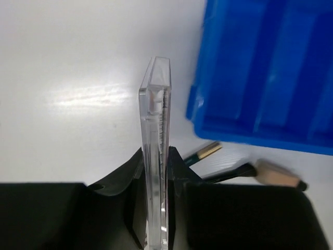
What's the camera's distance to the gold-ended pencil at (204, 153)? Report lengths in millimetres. 329
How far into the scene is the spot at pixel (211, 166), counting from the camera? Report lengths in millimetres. 346
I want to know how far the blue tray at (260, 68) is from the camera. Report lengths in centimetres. 28.7
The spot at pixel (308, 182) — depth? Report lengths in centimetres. 37.4
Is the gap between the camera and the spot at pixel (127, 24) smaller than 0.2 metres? Nope
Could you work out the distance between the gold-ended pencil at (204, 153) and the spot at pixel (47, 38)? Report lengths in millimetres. 281
